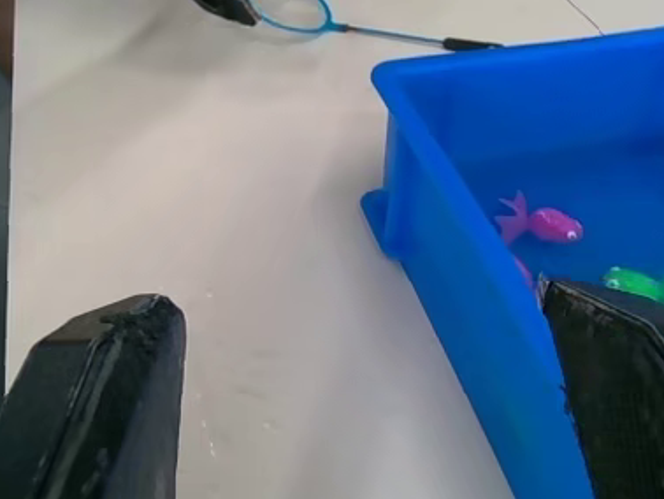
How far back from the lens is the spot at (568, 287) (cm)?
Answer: 9.3 cm
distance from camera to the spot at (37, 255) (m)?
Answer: 0.335 m
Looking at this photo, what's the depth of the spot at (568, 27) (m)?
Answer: 0.488 m
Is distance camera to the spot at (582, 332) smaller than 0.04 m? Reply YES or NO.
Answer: NO
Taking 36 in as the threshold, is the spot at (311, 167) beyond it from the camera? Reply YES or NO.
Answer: NO
